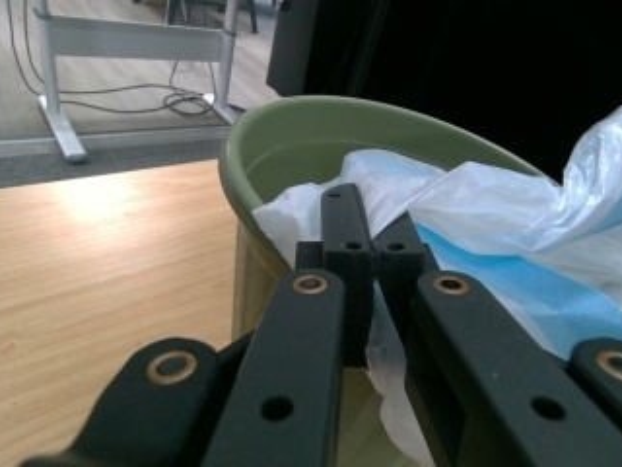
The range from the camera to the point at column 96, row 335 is 32.9 centimeters.
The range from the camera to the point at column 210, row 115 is 211.8 centimeters.
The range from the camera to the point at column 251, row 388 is 5.4 centimeters.
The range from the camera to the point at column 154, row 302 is 36.7 centimeters.
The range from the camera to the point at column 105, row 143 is 172.0 centimeters.
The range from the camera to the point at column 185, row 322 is 35.9 centimeters.
